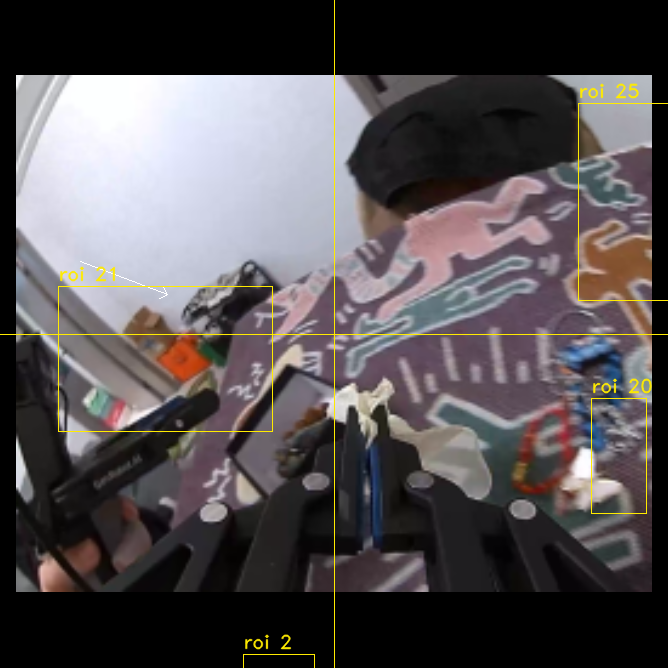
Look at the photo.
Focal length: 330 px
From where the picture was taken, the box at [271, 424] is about 33.0cm away.
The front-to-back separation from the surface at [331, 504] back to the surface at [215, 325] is 201.4cm.
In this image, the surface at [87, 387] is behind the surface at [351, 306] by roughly 245.9cm.
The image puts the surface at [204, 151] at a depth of 148.0cm.
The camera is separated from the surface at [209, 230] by 182.1cm.
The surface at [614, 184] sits 27.1cm from the camera.
